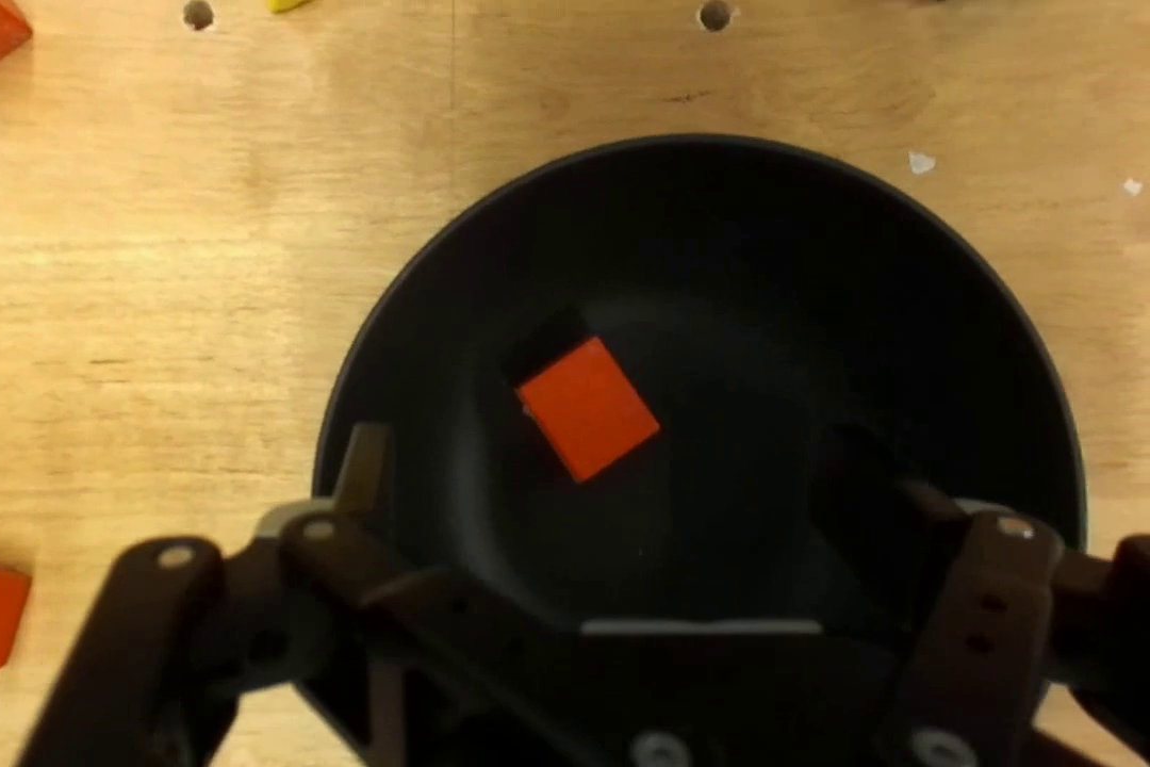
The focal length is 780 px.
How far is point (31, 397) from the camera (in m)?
0.246
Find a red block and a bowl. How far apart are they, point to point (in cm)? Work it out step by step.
Red block: pixel (589, 411), depth ≈ 22.0 cm
Bowl: pixel (746, 228), depth ≈ 20.0 cm
Difference in the image plane ≈ 6.1 cm
Depth difference = 22.0 - 20.0 = 2.0 cm
Distance = √(difference in the image plane² + depth difference²) = √(6.1² + 2.0²) = 6.4 cm
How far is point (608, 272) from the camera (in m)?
0.223
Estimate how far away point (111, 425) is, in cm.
24.5
